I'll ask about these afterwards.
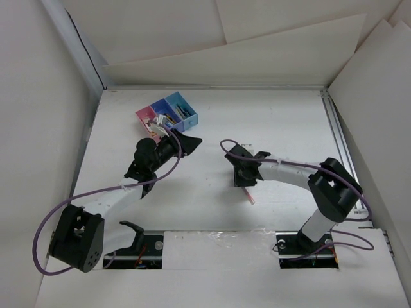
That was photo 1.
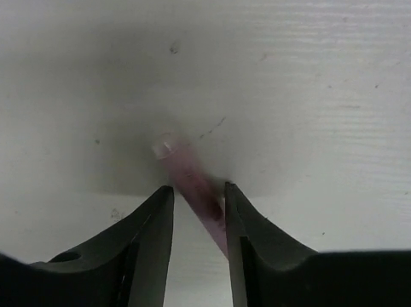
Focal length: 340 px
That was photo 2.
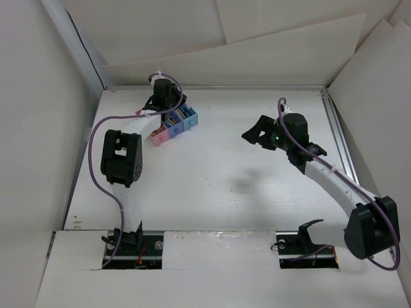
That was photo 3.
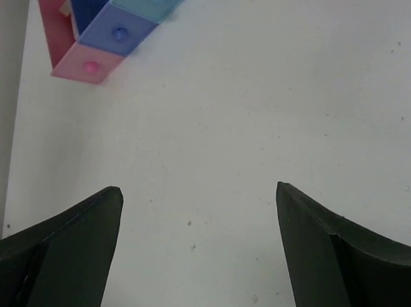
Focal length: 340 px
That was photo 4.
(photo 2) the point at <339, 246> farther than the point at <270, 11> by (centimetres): 5.3
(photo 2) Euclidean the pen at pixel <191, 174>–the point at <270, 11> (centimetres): 7.2
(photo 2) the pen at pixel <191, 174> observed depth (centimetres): 14.7
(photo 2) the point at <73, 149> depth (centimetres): 14.5
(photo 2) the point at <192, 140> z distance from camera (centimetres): 14.0
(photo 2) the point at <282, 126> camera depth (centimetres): 13.5
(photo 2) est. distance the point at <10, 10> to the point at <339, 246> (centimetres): 17.3
